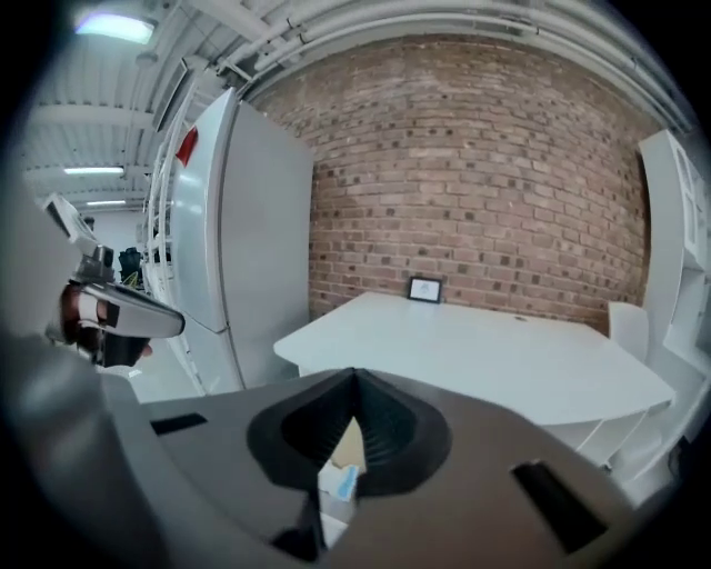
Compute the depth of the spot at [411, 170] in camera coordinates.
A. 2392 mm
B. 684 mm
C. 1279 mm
B
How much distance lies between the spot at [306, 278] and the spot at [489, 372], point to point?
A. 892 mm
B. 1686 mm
A
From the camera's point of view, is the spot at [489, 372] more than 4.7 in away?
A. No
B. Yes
B
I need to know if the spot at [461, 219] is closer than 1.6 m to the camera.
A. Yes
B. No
A
